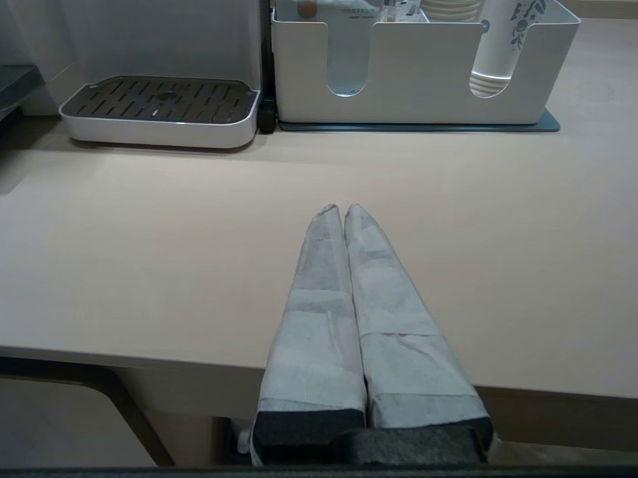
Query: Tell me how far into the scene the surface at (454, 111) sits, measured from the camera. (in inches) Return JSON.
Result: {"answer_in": 18}
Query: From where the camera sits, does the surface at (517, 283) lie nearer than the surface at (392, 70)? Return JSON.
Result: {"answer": true}
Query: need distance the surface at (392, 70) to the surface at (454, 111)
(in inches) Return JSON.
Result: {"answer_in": 3}
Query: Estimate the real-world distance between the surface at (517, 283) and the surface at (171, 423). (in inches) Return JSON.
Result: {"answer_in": 13}
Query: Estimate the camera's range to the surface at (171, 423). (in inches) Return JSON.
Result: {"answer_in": 16}
